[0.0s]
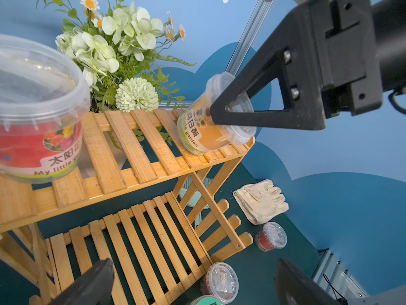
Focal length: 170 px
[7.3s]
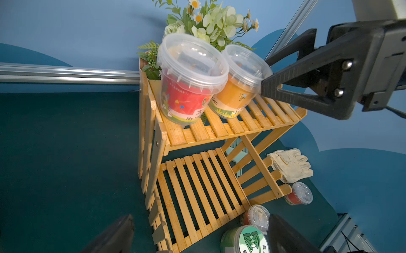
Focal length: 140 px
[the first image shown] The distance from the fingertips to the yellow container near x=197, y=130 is 12 cm.
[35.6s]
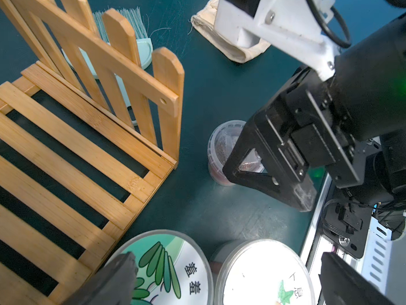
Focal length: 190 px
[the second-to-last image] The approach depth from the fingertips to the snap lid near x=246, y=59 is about 13 cm.
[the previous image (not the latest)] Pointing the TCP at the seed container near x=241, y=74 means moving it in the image up.
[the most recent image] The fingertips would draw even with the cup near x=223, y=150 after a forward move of 12 cm.
